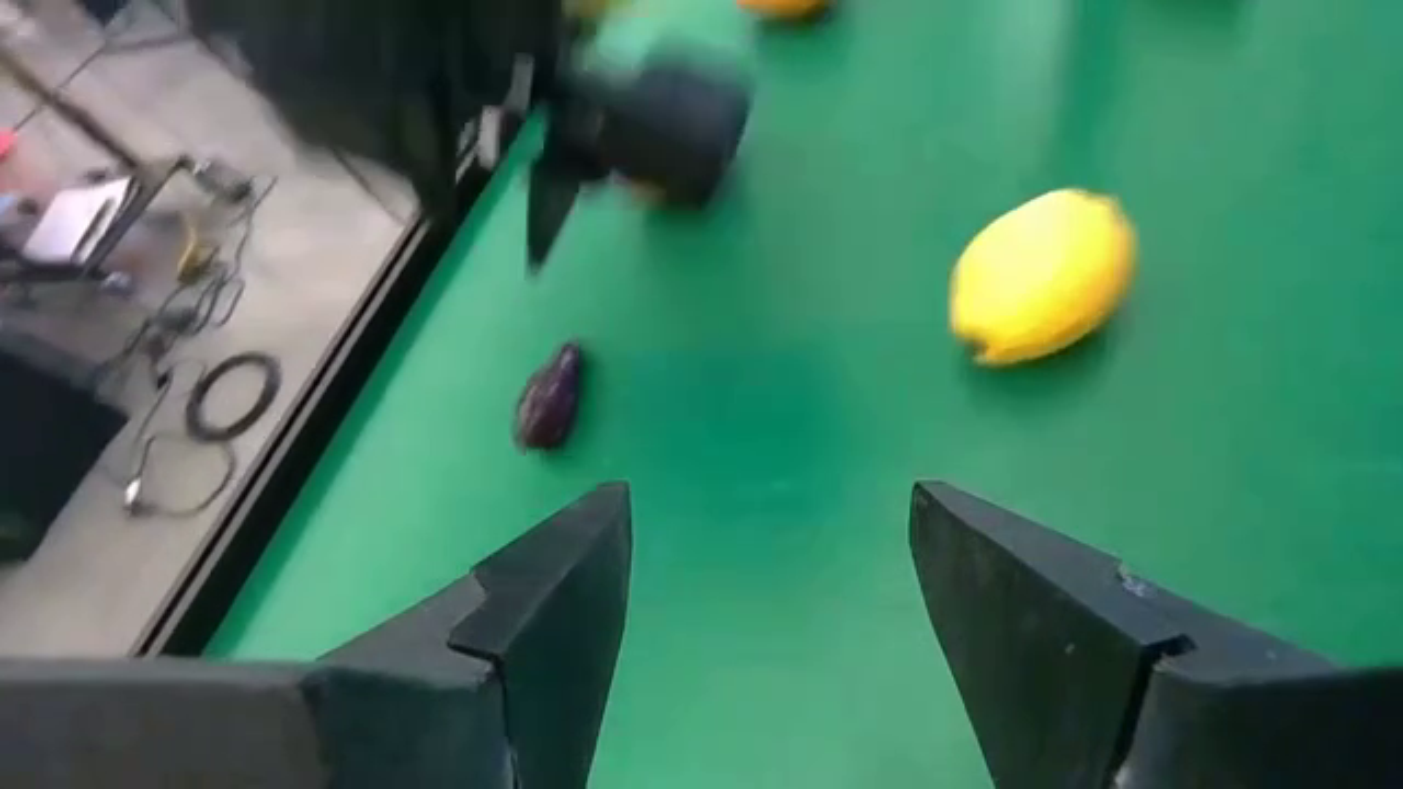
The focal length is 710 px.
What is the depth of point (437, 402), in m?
0.357
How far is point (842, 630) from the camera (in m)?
0.235
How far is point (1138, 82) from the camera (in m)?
0.316
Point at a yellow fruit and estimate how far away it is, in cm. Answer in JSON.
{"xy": [1044, 266], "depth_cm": 23.2}
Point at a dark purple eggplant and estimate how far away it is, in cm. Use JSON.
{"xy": [549, 404], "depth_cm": 30.7}
